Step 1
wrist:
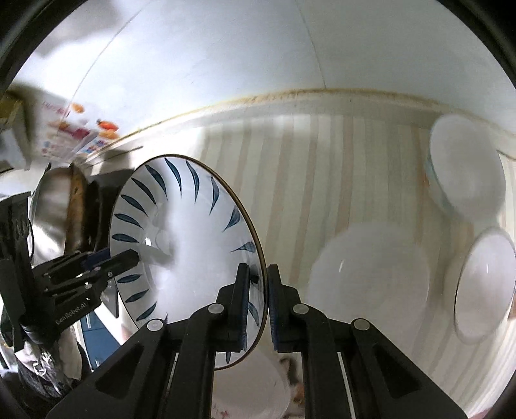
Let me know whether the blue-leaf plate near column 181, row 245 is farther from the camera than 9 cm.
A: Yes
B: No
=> A
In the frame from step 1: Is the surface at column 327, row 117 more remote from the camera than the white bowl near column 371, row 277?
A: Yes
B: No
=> A
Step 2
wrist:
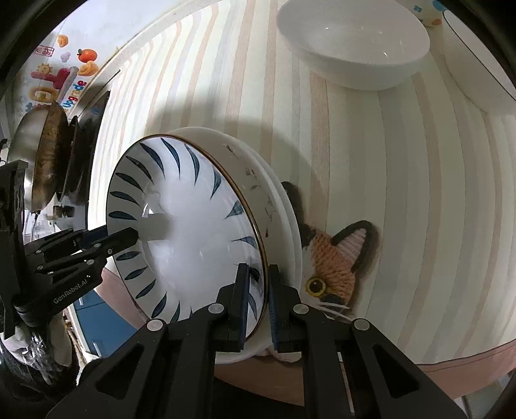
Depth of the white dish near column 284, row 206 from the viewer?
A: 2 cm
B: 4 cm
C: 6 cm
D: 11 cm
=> D
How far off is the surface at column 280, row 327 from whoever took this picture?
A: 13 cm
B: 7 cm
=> B
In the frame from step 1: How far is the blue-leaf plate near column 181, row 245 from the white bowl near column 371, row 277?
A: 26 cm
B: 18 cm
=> B
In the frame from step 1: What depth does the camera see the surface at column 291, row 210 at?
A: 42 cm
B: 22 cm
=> B
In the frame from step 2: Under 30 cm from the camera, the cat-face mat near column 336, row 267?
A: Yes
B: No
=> A
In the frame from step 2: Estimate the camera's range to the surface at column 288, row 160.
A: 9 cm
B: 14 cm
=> B
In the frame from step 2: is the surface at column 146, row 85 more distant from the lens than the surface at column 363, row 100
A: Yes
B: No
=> A
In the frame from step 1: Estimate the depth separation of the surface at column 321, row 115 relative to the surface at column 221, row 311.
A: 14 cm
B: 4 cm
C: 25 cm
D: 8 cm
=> A
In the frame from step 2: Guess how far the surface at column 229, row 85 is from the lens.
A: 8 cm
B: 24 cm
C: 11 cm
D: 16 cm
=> D
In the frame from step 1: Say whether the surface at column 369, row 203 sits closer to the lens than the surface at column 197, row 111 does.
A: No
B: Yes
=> B
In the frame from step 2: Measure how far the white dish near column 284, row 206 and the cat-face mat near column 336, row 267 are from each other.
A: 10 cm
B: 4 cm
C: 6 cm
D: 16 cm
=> C
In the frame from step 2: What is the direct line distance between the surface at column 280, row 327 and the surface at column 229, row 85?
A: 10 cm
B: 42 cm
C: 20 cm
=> C
